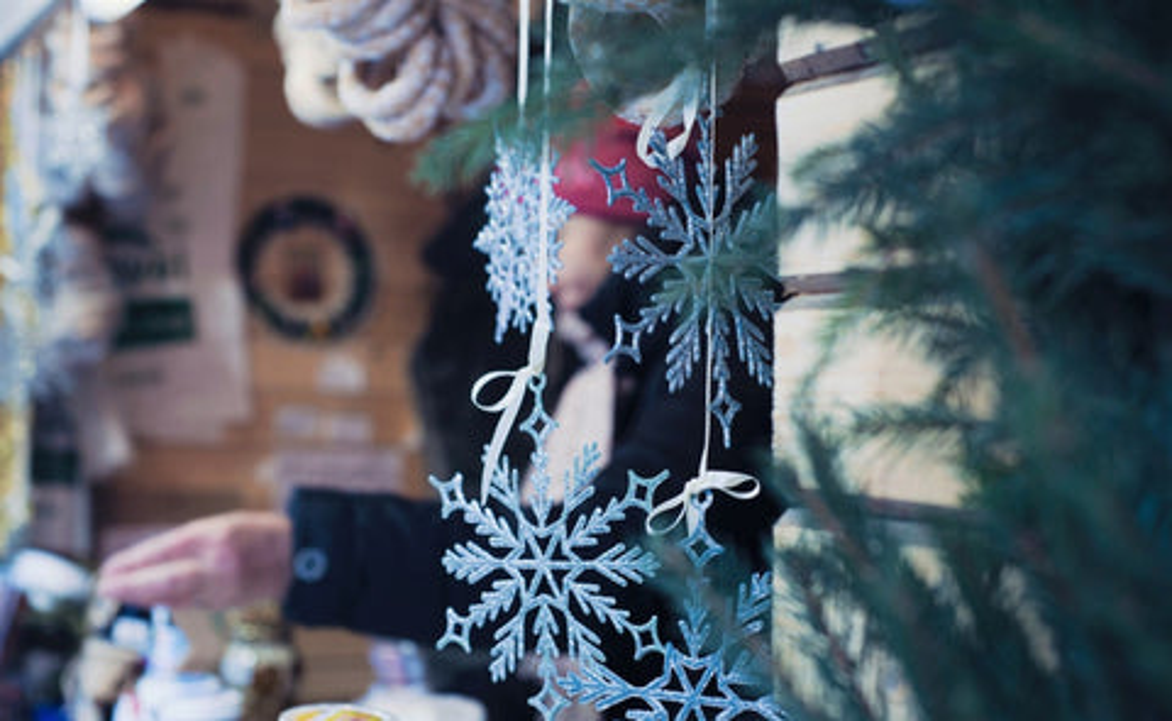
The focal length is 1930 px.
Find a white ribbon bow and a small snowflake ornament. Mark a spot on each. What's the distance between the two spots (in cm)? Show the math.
White ribbon bow: pixel (509, 399), depth ~ 67.0 cm
Small snowflake ornament: pixel (701, 267), depth ~ 65.5 cm
Gap in the image plane ~ 8.0 cm
Depth gap = 67.0 - 65.5 = 1.5 cm
Distance = sqrt(gap in the image plane**2 + depth gap**2) = sqrt(8.0**2 + 1.5**2) = 8.1 cm
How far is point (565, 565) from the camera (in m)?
0.656
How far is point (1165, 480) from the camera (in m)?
0.443
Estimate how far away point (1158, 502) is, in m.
0.445
